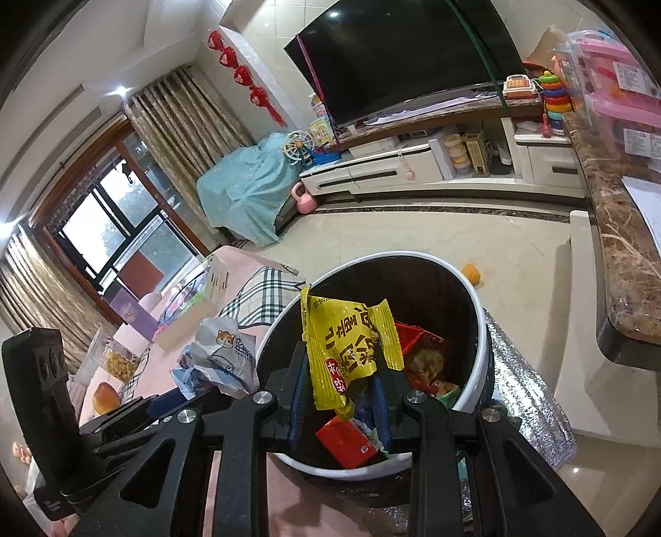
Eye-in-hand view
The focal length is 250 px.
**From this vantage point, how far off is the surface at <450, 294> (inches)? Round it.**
Close to 8 inches.

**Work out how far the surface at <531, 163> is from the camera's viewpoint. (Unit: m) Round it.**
Roughly 0.69 meters from the viewpoint.

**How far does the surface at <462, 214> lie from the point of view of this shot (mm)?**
Roughly 1045 millimeters from the viewpoint.

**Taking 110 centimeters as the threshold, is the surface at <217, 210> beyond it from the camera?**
yep

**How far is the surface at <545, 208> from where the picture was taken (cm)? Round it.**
Somewhere near 76 centimeters.

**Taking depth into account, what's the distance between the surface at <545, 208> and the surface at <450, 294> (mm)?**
Straight line: 1013 millimeters.

